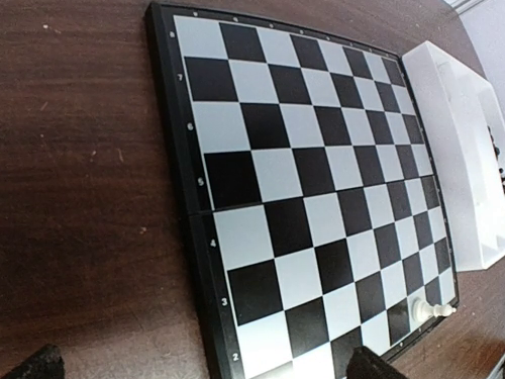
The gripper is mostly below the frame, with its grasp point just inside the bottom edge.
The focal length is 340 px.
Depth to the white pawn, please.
About 22.8 cm.
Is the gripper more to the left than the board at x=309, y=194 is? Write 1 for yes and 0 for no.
1
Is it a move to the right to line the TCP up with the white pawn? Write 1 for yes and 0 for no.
1
